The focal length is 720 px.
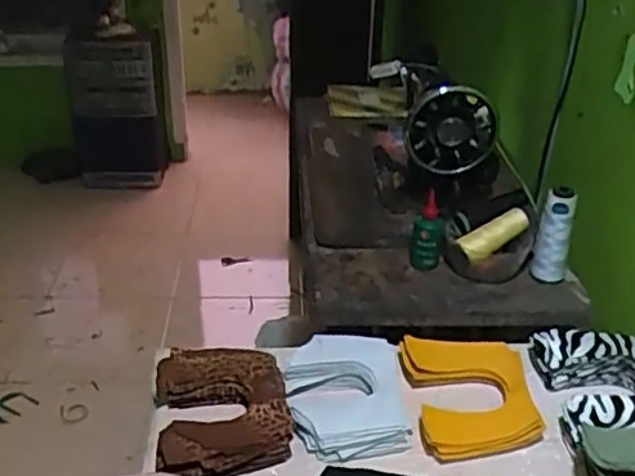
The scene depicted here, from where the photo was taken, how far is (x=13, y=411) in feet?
6.213

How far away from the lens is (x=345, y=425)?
76.1 cm

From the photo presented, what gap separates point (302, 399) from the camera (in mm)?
832

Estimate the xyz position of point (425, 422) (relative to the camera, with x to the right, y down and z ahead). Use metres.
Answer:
(0.119, 0.204, 0.803)

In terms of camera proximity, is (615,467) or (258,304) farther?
(258,304)

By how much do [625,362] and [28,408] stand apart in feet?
5.166

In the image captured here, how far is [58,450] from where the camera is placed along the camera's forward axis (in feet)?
5.892

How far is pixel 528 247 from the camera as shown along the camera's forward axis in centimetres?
107.6

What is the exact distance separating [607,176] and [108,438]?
132.5 centimetres

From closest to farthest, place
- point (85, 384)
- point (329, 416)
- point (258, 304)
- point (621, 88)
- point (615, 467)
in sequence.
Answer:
point (615, 467) → point (329, 416) → point (621, 88) → point (85, 384) → point (258, 304)

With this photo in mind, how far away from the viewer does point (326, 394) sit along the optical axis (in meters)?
0.832

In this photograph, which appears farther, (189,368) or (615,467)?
(189,368)

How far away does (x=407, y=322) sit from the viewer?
1.017 m

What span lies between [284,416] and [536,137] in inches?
38.25

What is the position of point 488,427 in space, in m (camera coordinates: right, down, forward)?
(0.182, 0.203, 0.780)

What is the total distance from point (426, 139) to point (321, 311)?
0.339 m

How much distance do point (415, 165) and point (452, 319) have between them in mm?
303

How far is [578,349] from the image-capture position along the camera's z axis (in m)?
0.842

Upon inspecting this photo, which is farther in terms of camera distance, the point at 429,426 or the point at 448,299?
the point at 448,299

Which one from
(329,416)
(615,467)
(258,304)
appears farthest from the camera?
(258,304)

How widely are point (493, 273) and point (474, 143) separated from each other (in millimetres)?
222

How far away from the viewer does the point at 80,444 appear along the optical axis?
1800 millimetres

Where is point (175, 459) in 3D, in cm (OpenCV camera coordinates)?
(-14.0, 21.9, 70.8)
